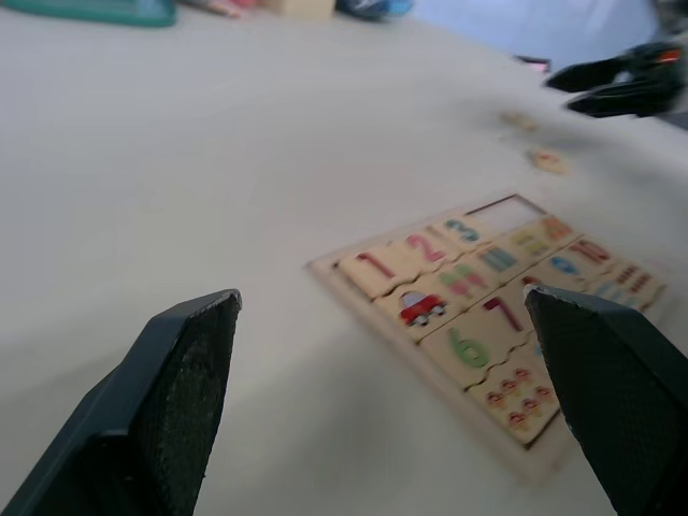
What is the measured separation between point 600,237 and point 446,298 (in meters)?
0.170

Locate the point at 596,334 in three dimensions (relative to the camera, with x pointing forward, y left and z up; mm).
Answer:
(75, -45, -13)

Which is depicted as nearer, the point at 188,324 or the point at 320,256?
the point at 188,324

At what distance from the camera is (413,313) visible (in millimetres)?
191

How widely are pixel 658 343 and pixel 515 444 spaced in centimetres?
10.1

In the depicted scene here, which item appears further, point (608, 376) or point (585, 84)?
point (585, 84)

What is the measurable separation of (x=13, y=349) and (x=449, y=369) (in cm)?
15.6

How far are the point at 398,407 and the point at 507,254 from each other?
0.438ft

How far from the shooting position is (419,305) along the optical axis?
0.195m

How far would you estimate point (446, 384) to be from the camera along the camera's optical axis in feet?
0.545

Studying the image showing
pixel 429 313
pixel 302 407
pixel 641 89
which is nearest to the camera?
pixel 302 407

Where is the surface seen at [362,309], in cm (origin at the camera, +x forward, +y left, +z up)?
(18.8, -0.8, -2.2)

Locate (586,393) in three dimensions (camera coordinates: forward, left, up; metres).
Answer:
(0.078, -0.045, -0.025)

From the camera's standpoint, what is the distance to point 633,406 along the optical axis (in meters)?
0.066

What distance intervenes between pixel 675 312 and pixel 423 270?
0.530 feet

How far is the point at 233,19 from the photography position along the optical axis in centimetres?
54.3

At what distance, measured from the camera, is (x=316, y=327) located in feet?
0.571

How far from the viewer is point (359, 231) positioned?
0.766 feet

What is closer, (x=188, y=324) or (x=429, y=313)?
(x=188, y=324)

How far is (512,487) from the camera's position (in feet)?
0.460

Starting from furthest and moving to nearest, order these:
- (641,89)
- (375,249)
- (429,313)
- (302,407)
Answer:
(641,89) > (375,249) > (429,313) > (302,407)

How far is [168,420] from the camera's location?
0.063 metres
